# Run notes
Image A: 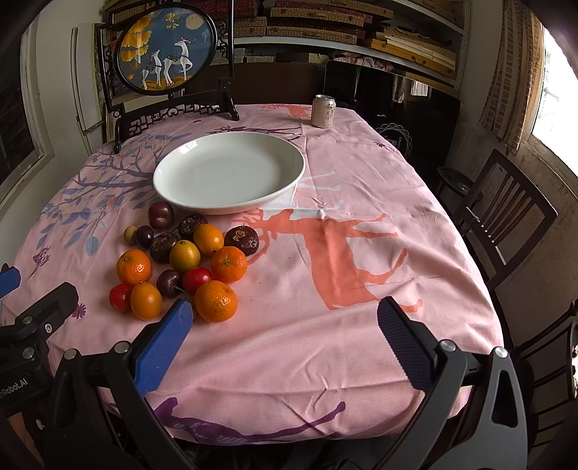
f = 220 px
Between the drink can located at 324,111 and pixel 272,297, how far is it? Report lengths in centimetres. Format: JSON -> {"result_cm": 51.7}
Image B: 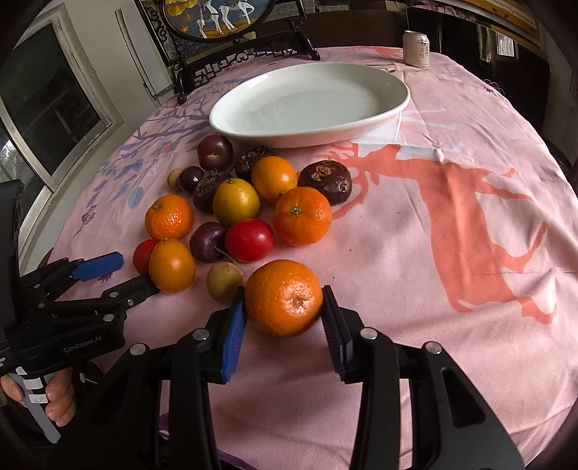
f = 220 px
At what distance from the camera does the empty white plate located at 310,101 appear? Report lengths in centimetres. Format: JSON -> {"result_cm": 26.1}
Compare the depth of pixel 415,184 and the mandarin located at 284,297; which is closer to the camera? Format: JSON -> {"result": "mandarin located at 284,297"}
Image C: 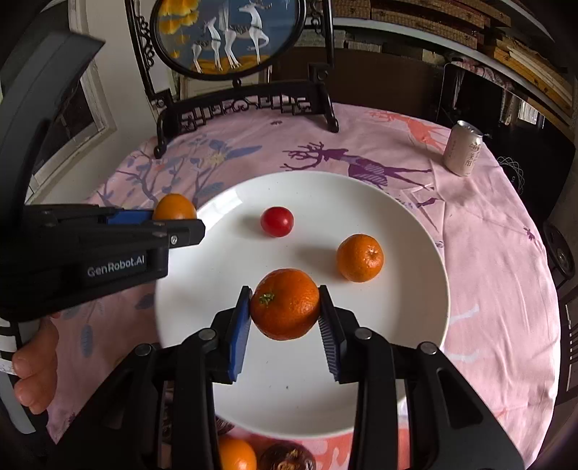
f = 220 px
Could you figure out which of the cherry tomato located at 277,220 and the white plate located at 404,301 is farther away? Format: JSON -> {"result": "cherry tomato"}
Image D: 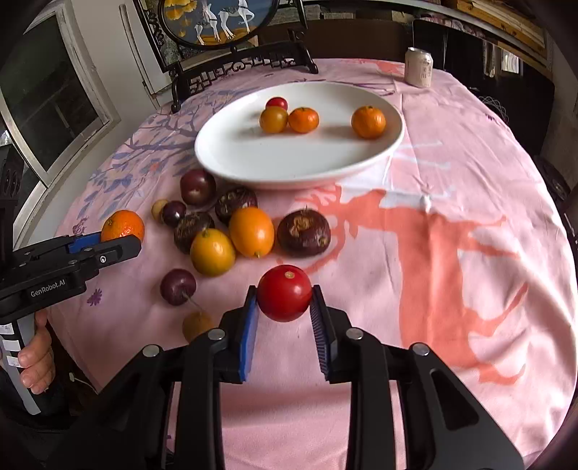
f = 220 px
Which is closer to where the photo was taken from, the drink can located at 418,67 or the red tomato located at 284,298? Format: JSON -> {"result": "red tomato"}
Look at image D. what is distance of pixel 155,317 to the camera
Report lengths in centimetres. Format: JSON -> {"result_cm": 15.6}
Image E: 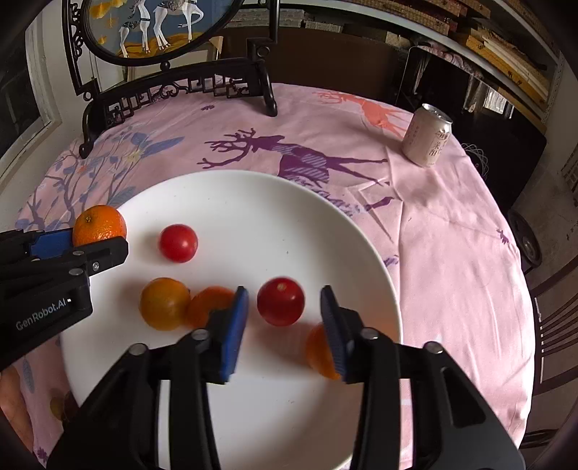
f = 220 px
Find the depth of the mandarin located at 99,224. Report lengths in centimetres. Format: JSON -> {"result_cm": 10.8}
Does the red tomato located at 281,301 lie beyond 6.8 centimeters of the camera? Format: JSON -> {"result": true}
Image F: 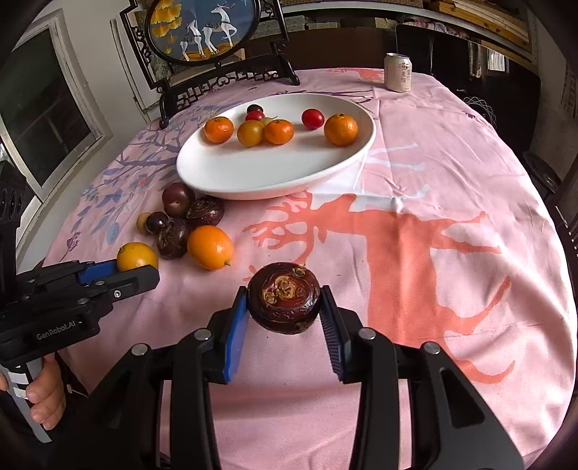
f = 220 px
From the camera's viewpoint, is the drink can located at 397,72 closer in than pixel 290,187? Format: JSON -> {"result": false}
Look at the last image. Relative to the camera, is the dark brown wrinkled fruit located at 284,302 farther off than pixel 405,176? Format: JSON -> {"result": false}
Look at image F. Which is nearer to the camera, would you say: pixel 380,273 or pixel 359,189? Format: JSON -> {"result": "pixel 380,273"}
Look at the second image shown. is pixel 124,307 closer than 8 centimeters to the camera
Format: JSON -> {"result": false}
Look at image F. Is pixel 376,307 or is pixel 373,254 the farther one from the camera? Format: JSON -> {"result": "pixel 373,254"}
